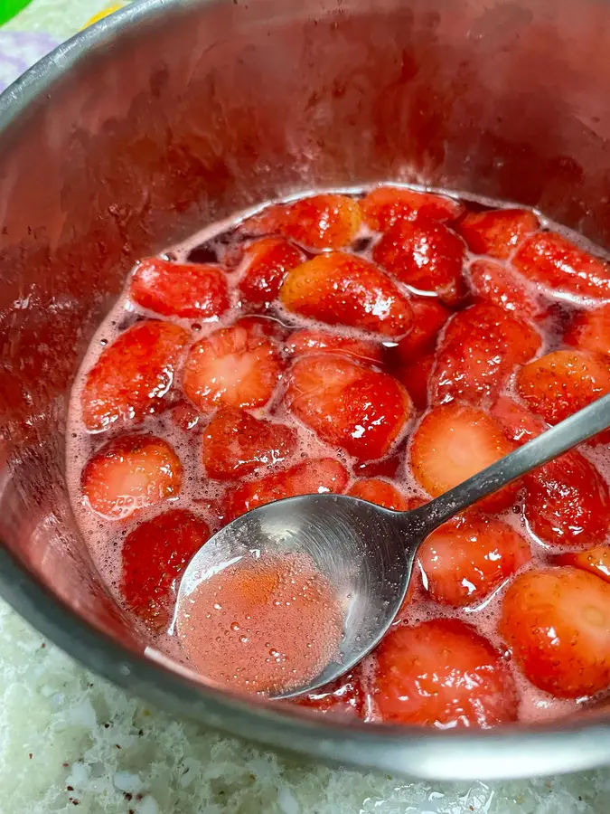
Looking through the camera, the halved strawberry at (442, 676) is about 22.0 cm away.
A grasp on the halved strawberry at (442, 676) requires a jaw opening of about 3.0 cm.
